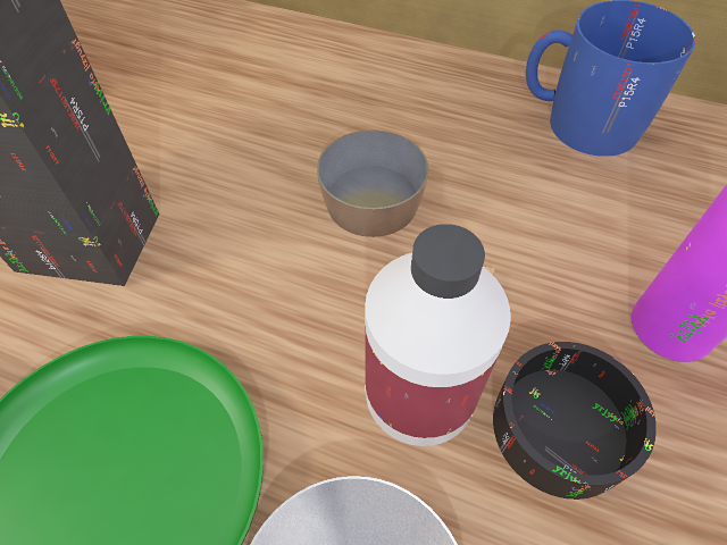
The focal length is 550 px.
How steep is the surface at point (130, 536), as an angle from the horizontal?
0 deg
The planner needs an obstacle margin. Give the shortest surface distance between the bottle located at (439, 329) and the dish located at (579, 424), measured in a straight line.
1.1 cm
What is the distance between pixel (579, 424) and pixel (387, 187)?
22.5 cm
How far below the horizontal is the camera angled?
55 deg
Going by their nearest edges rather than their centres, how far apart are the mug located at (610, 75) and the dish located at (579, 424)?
20.6 cm
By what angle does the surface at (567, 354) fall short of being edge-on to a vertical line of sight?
1 deg
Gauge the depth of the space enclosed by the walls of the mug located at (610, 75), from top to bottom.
9.0 cm
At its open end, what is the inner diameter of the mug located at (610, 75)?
8.3 cm
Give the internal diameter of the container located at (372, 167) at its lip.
8.1 cm
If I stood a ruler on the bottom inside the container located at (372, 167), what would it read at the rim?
3.4 cm
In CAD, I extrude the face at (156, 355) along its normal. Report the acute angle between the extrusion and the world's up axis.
34 deg
